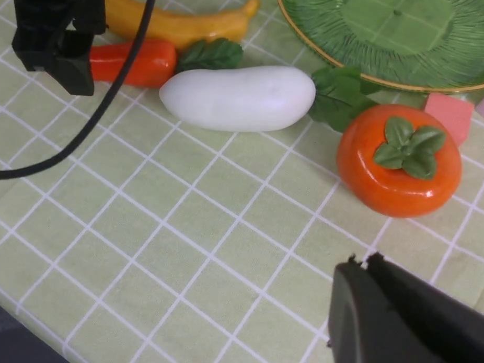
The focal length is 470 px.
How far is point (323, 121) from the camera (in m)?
0.41
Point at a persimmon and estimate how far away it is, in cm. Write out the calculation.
Location: (399, 155)
Edges: (356, 117), (443, 204)
Span in the image = √((443 - 356)² + (204 - 117)²) = 123 px
True span ≈ 8.7 cm
Distance from the camera = focal length · true span / span in the image = 470 · 8.7 / 123 = 33.2 cm
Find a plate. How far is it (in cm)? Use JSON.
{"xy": [417, 34], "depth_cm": 46.1}
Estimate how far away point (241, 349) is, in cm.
34.3
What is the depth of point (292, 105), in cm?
38.1
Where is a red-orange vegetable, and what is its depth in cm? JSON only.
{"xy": [152, 69], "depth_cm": 42.2}
